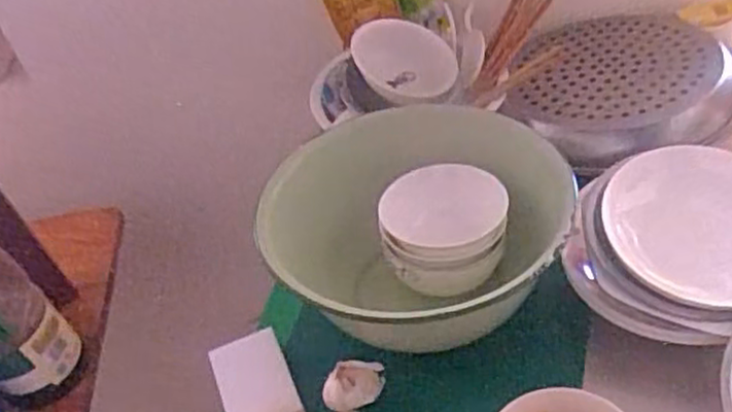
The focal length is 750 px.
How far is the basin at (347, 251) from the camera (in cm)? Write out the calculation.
Opposite edges: (254, 225), (571, 225)
Physical span ≈ 28.7 cm
Span in pixels = 571 - 254 = 317 px
Depth = focal length × physical span / span in pixels = 750 × 28.7 / 317 = 67.9 cm
